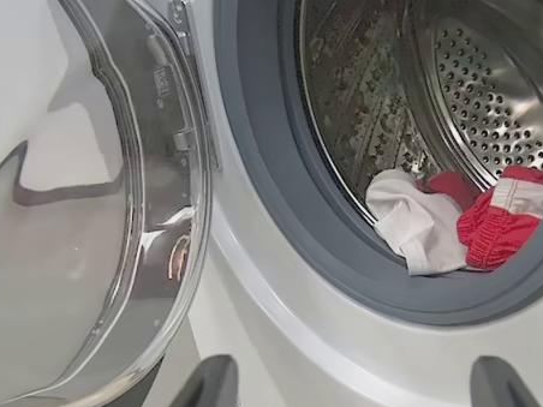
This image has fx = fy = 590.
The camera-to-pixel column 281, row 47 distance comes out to 55 cm.
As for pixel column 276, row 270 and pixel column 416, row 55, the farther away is pixel column 416, row 55.
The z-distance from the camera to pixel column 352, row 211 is 56 cm.
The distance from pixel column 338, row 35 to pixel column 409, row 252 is 35 cm.
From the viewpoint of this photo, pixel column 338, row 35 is 74 cm away.
